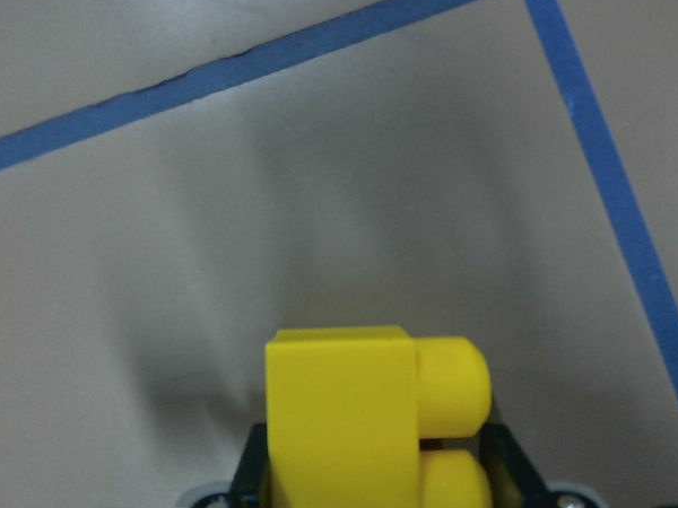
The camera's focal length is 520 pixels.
Give me the range from the camera to the point at [514, 121]. A rough figure will do.
Along the camera's viewing axis, the point at [514, 121] is 17 centimetres out.
What's the distance between the point at [192, 388] and the point at [514, 121]? A rough figure will do.
distance from the point at [192, 388] to the point at [514, 121] is roughly 13 centimetres
So how far away from us is the point at [314, 277] in this picture? A rough figure will do.
The camera depth at the point at [314, 277] is 17 centimetres.
Find the depth of the point at [579, 476]. A rough figure will do.
From the viewpoint of this photo, the point at [579, 476] is 16 centimetres away.
What distance is the point at [192, 388] from the camera at? A rough figure will do.
Judging by eye, the point at [192, 388] is 17 centimetres from the camera.
